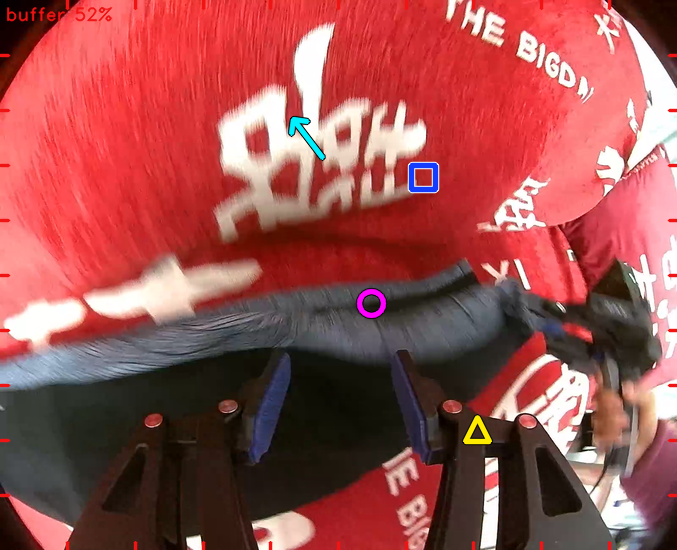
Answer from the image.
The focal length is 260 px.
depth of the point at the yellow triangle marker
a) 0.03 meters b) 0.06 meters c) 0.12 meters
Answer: b) 0.06 meters
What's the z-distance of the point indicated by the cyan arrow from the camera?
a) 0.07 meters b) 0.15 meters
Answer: b) 0.15 meters
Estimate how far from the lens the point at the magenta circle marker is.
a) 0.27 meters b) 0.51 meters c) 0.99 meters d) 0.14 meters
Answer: a) 0.27 meters
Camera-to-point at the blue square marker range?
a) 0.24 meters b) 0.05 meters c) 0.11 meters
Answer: a) 0.24 meters
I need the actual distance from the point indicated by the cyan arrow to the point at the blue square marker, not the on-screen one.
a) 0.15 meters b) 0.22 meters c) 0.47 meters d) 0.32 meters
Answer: a) 0.15 meters
